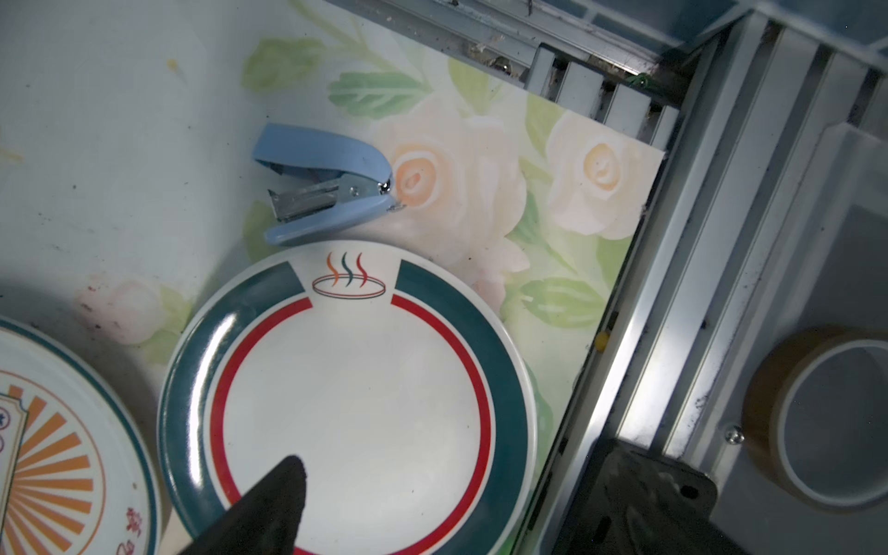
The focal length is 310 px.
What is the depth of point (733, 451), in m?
0.171
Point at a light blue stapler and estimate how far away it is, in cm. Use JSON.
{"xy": [340, 170], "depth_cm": 13.8}
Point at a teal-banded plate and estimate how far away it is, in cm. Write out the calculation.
Location: (347, 361)
Opposite edges: (162, 397), (533, 397)
Span in the image = 533 - 162 = 371 px
Actual span ≈ 18.2 cm
Depth = focal length · actual span / span in the image = 310 · 18.2 / 371 = 15.2 cm
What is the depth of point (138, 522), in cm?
16.9
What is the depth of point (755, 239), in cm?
16.5
